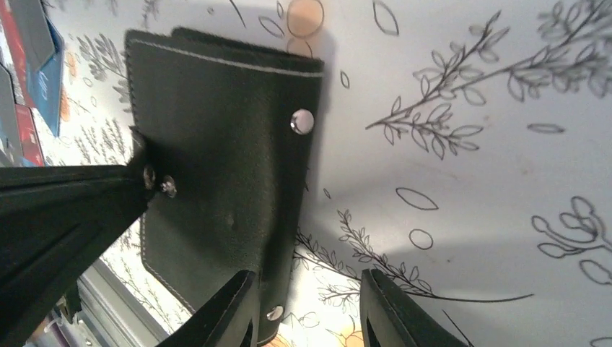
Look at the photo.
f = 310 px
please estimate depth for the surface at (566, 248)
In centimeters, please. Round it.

Somewhere near 6 cm.

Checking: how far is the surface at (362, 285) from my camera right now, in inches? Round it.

About 4 in from the camera.

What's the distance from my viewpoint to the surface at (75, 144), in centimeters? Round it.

Around 22 cm.

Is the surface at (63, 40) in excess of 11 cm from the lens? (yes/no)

yes

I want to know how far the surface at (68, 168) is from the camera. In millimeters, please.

96 mm.

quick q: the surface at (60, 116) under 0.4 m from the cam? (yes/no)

yes

